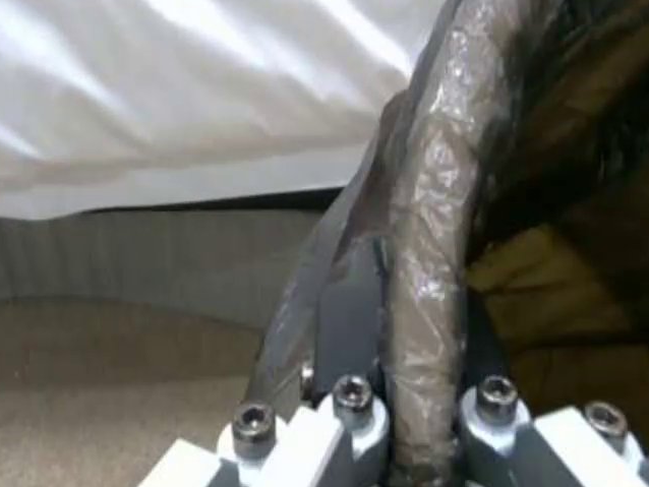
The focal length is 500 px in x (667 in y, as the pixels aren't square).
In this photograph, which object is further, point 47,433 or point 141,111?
point 47,433

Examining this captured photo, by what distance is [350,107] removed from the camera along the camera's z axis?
0.42 m

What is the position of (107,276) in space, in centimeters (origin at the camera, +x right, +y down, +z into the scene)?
(-28.5, 3.3, 66.5)

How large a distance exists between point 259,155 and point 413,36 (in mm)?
149

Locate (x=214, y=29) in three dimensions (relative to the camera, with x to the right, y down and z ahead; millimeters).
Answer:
(-82, -120, 384)

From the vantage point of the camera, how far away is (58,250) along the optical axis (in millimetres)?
657

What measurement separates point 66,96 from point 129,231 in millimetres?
248

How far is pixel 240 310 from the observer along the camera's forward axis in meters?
0.64

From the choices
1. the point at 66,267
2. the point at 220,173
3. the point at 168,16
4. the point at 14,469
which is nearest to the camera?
the point at 168,16

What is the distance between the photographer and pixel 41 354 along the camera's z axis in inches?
25.02

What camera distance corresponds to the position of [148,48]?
38.4 cm

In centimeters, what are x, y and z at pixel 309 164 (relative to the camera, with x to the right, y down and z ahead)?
(-1.2, -5.2, 44.7)

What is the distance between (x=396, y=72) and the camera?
1.357ft

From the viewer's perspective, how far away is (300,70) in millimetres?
404

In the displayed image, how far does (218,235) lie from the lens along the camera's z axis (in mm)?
594

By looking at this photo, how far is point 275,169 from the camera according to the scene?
44.7 cm

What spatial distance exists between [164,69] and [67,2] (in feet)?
0.23

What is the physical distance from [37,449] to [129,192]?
28.6 centimetres

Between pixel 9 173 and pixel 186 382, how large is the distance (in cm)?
29.0

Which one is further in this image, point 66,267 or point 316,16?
point 66,267

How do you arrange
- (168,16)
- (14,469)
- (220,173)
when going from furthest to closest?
(14,469) → (220,173) → (168,16)

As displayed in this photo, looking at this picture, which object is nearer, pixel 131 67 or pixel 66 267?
pixel 131 67

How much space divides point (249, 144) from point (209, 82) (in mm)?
52
